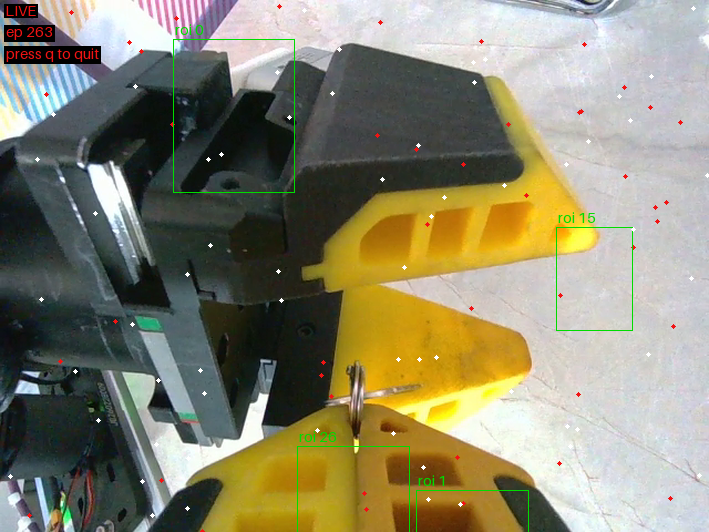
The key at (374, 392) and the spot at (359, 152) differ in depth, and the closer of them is the spot at (359, 152).
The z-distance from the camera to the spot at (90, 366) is 0.097 metres.
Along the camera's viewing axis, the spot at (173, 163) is 0.066 metres out.
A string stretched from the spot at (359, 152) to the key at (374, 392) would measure 0.074 metres.
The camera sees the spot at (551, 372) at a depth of 0.217 metres.
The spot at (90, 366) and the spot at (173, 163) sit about 0.058 metres from each other.
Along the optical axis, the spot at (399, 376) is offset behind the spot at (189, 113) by 0.046 metres.
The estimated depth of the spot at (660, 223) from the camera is 0.211 metres.
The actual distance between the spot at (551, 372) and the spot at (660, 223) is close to 0.091 metres.
